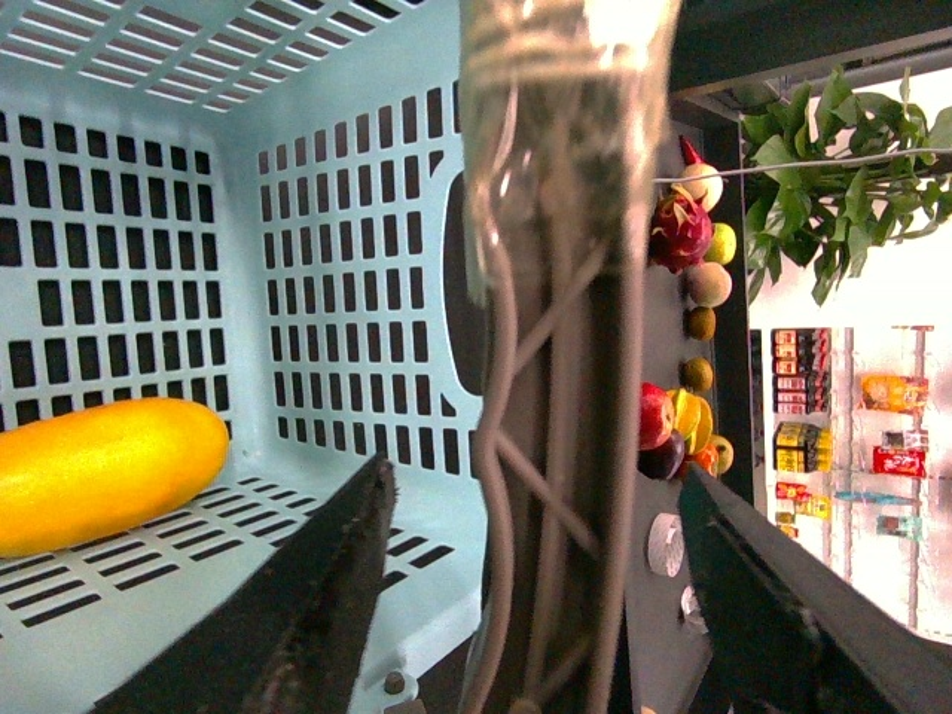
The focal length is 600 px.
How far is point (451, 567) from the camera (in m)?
0.27
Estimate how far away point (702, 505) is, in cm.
8.9
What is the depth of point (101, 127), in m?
0.29
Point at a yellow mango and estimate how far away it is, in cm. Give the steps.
Location: (97, 476)
Endpoints: (91, 408), (123, 531)
Span in the image = √((123 - 91)² + (531 - 408)²) = 127 px
Physical span ≈ 5.6 cm
Depth = focal length · physical span / span in the image = 600 · 5.6 / 127 = 26.5 cm
